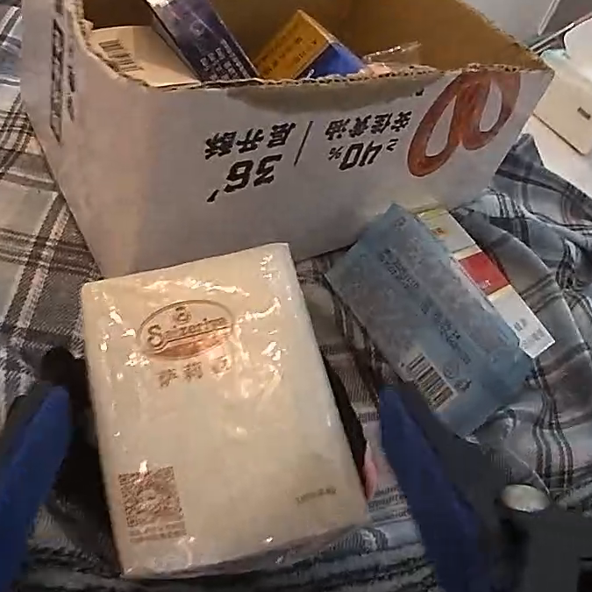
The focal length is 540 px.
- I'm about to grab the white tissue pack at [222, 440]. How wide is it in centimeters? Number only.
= 5.4
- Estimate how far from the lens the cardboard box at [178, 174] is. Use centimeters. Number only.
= 14.7
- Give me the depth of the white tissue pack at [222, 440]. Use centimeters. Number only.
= 11.3
